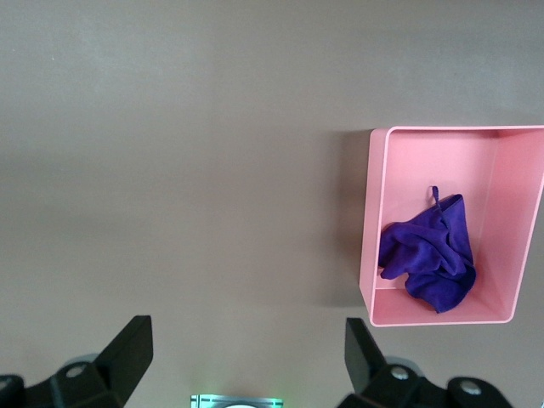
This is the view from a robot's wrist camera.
Q1. Is the pink bin at column 432, row 308 less than 40 inches out from the lens? (Y/N)
Answer "unknown" if you can't see it.
A1. Y

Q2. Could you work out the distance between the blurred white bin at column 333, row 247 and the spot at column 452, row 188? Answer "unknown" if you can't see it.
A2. unknown

Q3. Tell me whether the spot at column 176, row 357 is closer to the camera than the spot at column 473, row 384. (Y/N)
A3. N

